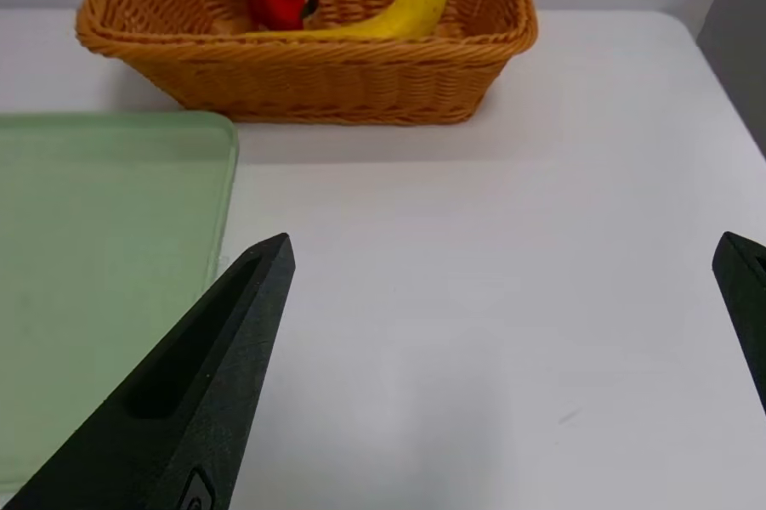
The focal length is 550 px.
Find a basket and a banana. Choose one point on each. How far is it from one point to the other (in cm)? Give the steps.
Basket: at (161, 19), depth ≈ 40.9 cm
Banana: at (405, 21), depth ≈ 41.3 cm
Offset in the image plane ≈ 18.3 cm
Depth offset = 41.3 - 40.9 = 0.4 cm
Distance = √(offset in the image plane² + depth offset²) = √(18.3² + 0.4²) = 18.3 cm
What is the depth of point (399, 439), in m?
0.283
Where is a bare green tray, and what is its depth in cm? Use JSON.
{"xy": [65, 204], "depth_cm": 35.2}
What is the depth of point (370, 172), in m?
0.388
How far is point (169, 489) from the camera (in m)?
0.066
